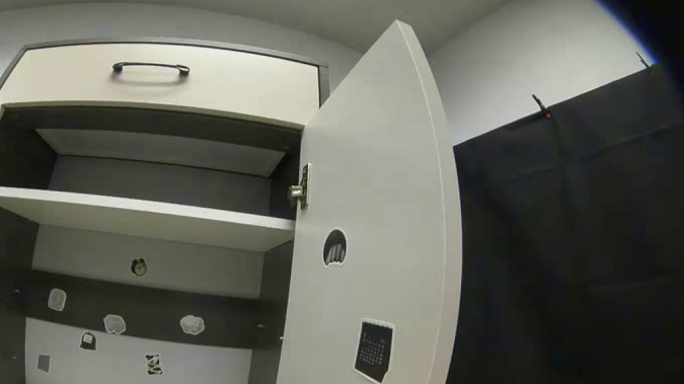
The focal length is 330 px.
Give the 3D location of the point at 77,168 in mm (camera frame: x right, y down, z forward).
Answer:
(-508, -81, 490)

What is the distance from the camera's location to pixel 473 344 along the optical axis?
2.409 ft

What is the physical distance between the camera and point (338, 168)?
0.989ft

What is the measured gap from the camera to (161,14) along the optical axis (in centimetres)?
135.2

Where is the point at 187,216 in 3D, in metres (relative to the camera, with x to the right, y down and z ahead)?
(-0.198, 0.032, 0.385)

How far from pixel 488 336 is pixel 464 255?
26.2 cm

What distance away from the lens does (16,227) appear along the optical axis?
36.9 centimetres

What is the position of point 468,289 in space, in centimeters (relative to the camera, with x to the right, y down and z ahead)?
(37.1, 27.2, 82.6)

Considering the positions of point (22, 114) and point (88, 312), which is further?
point (88, 312)

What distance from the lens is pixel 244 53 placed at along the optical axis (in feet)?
1.437

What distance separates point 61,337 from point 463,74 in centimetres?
195.2

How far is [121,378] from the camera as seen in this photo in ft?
1.398

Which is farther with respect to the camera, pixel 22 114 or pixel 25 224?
pixel 25 224

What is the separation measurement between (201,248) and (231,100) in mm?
361

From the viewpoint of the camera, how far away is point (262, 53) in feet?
1.478

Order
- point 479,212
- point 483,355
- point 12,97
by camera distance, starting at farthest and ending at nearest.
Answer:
point 479,212 → point 483,355 → point 12,97

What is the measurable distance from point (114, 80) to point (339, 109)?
0.295 m

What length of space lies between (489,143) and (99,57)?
0.978 metres

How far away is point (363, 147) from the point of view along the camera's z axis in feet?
0.858

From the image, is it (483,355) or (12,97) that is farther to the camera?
(483,355)

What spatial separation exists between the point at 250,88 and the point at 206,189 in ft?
0.925

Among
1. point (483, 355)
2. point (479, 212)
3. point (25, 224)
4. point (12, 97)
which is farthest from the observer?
point (479, 212)

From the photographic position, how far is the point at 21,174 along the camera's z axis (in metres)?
0.372
